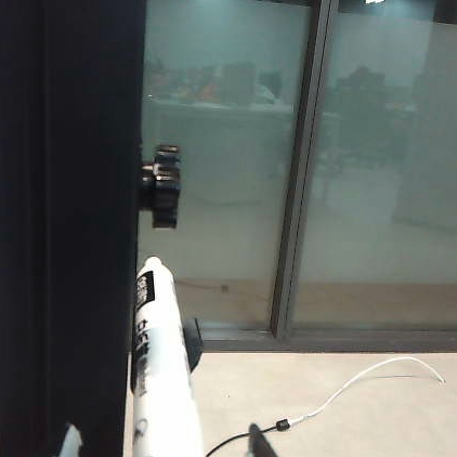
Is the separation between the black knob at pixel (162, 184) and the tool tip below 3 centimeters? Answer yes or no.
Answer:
no
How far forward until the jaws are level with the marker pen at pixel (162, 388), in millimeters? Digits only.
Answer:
19
